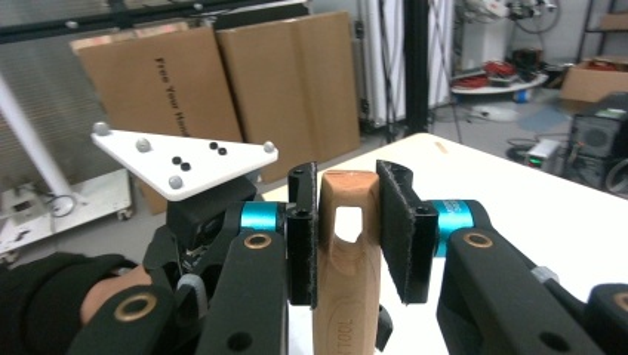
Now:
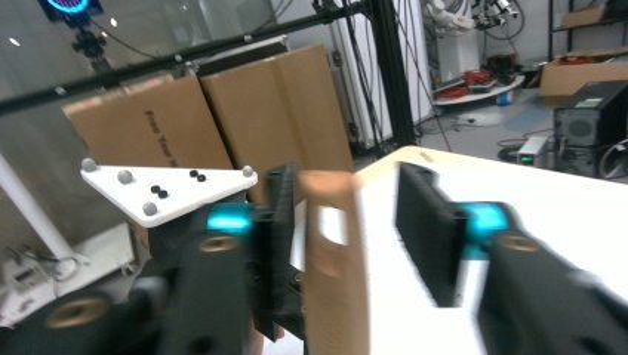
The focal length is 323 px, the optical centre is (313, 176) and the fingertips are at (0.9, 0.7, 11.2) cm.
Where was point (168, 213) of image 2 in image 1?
[192, 188]
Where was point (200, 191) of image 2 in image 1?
[222, 166]
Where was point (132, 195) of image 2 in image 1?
[152, 165]
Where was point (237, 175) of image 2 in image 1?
[259, 150]
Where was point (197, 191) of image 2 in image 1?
[220, 165]
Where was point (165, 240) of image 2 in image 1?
[186, 213]
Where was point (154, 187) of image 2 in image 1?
[176, 158]
